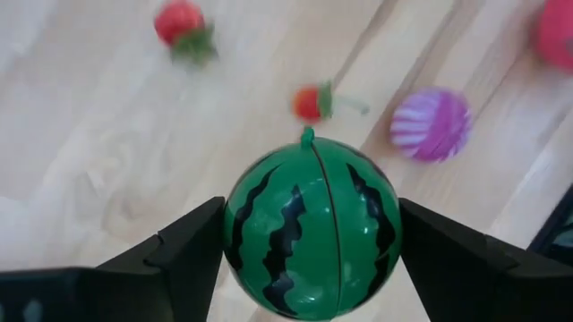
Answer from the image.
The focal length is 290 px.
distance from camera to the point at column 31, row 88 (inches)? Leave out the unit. 7.8
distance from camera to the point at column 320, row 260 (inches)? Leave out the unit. 3.2
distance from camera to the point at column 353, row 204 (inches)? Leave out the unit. 3.3
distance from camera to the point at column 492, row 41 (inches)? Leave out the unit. 9.1
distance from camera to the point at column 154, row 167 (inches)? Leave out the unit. 8.5
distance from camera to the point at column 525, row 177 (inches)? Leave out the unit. 9.9
